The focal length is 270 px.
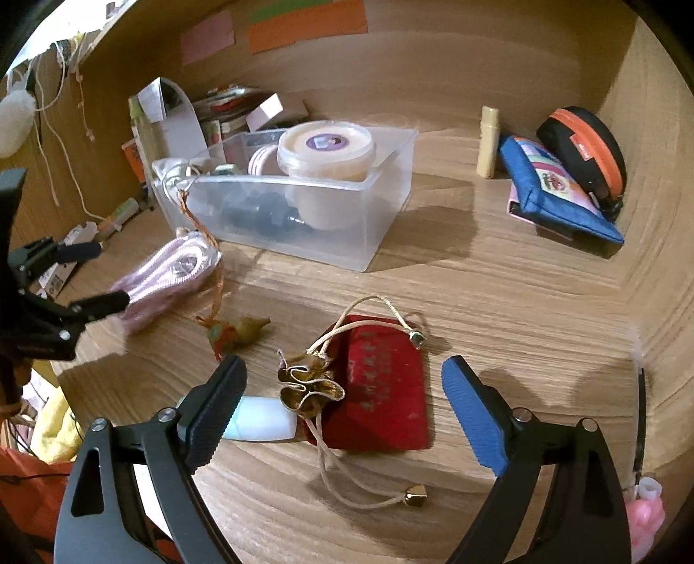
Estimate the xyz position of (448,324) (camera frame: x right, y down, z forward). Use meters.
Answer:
(0.067, 0.023, 0.159)

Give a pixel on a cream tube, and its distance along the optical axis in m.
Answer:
(487, 143), 0.272 m

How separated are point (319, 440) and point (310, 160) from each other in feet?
0.508

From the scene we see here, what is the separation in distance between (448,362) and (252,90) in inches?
17.66

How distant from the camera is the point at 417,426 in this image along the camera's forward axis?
11.2cm

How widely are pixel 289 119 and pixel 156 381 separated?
0.394 meters

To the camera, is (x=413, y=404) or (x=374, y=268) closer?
(x=413, y=404)

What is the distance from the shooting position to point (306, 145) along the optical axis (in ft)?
0.534

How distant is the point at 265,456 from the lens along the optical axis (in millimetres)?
112

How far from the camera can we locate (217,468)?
0.106 meters

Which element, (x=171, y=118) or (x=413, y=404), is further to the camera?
(x=171, y=118)

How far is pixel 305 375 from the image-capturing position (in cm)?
11.6

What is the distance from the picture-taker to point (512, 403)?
116mm

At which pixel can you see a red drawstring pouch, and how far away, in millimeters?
[385,390], 123 millimeters

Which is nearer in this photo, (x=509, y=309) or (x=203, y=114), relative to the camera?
(x=509, y=309)

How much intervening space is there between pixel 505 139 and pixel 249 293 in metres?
0.359

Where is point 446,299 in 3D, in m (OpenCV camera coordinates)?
(0.070, 0.007, 0.174)

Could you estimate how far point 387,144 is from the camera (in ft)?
0.868

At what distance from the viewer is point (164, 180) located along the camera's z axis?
22.4cm

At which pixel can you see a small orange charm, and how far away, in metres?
[234, 334], 0.153 metres

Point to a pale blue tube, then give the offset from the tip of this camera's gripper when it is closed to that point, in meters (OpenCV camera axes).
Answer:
(264,421), offset (-0.039, 0.027, -0.016)

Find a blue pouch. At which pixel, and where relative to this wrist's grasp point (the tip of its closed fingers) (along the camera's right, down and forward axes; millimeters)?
[559,191], offset (195, -124, 42)
